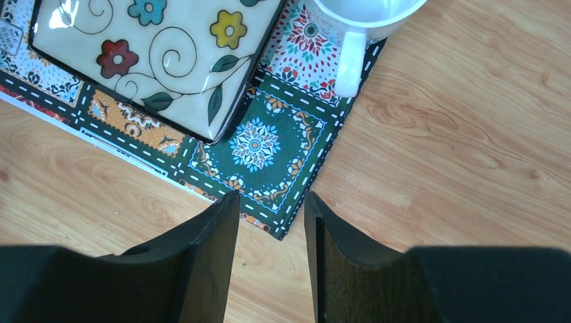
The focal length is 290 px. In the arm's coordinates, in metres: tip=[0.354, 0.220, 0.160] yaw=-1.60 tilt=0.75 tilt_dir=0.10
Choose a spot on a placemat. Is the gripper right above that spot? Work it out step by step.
Placemat: at (264, 161)
Spot straight below the gripper: (293, 163)
Gap right in the picture ≈ -0.029 m
Gap up in the picture ≈ 0.001 m
Picture right, in the arm's axes = (cos(yaw), sin(yaw)) = (cos(-1.60), sin(-1.60)) = (-0.029, -1.000)
Picture up, in the arm's axes = (-sin(yaw), cos(yaw)) = (1.000, -0.029)
Move = gap right × picture right + gap up × picture up = -0.029 × (-0.029, -1.000) + 0.001 × (1.000, -0.029) = (0.002, 0.029) m
Target = tip + move = (0.354, 0.220) + (0.002, 0.029) = (0.356, 0.249) m
Length of the move = √(0.002² + 0.029²) = 0.029 m
Lined up (within 0.02 m)? 0.029 ≥ 0.02, so no
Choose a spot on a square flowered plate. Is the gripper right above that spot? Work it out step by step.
Square flowered plate: at (169, 53)
Spot straight below the gripper: (293, 163)
Gap right in the picture ≈ -0.116 m
Gap up in the picture ≈ 0.104 m
Picture right, in the arm's axes = (cos(yaw), sin(yaw)) = (cos(-1.60), sin(-1.60)) = (-0.029, -1.000)
Picture up, in the arm's axes = (-sin(yaw), cos(yaw)) = (1.000, -0.029)
Move = gap right × picture right + gap up × picture up = -0.116 × (-0.029, -1.000) + 0.104 × (1.000, -0.029) = (0.107, 0.113) m
Target = tip + move = (0.354, 0.220) + (0.107, 0.113) = (0.461, 0.333) m
Length of the move = √(0.107² + 0.113²) = 0.156 m
Lined up (within 0.02 m)? 0.156 ≥ 0.02, so no
